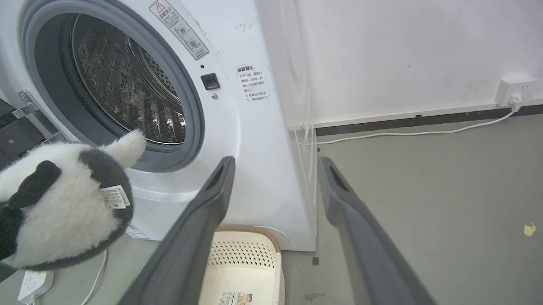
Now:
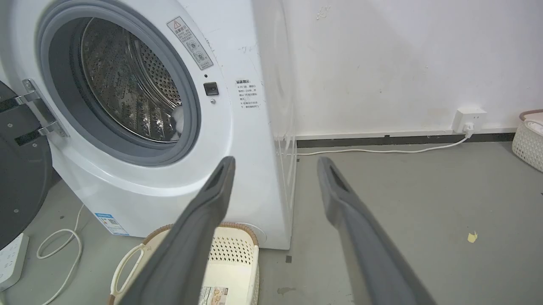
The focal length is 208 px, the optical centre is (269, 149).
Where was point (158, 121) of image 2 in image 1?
[168, 120]
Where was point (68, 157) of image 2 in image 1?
hidden
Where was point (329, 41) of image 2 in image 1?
[346, 13]
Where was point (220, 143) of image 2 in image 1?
[229, 142]
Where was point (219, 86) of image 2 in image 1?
[219, 77]
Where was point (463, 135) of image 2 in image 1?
[509, 109]
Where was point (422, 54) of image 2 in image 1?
[458, 16]
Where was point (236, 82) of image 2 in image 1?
[238, 70]
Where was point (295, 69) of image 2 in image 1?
[309, 49]
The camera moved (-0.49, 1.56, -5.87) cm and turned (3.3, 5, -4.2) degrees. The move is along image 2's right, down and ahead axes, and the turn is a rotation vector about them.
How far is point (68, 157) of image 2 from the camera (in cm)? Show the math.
Match in image 1: hidden, so can't triangulate
Depth ≈ 49.6 cm
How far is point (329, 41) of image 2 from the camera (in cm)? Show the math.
Match in image 1: (346, 13)
Lens distortion: small
Corrected for the turn = (346, 13) rotated by (-3.3, -5, 4.2) degrees = (332, 38)
Disparity in x = 332 - 329 = 3 px, too small to triangulate
Depth ≈ 73.2 cm
